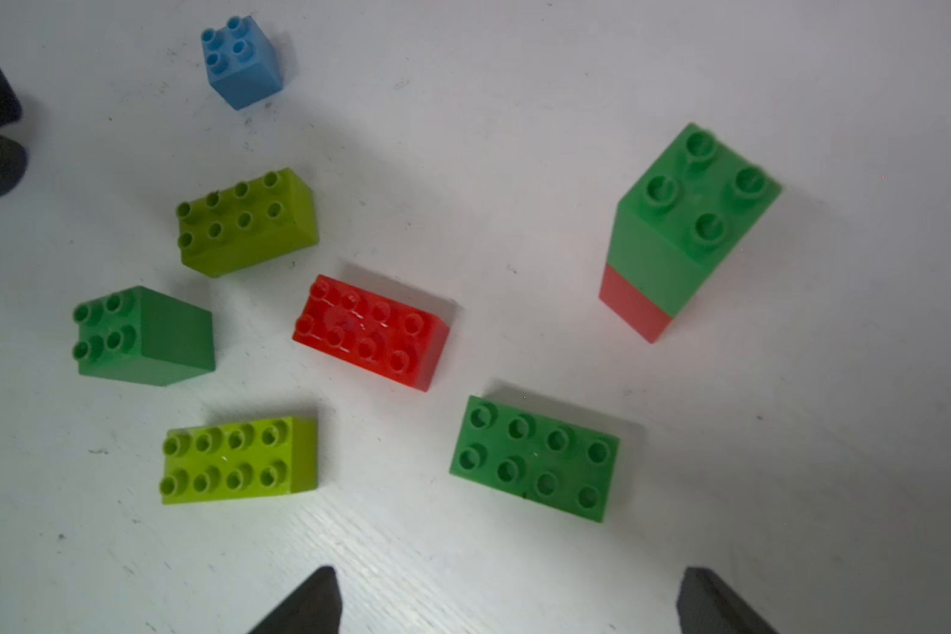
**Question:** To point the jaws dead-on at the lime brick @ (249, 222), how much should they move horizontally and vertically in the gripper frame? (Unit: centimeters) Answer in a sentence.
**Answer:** You'd move 13.0 cm left and 5.4 cm up.

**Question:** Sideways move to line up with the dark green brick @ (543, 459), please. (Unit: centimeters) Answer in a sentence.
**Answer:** That's 1.4 cm right.

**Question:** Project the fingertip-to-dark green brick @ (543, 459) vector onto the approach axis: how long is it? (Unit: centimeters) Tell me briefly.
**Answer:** Approx. 6.6 cm.

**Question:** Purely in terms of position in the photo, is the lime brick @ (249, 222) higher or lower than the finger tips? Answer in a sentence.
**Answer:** The lime brick @ (249, 222) is higher in the photo.

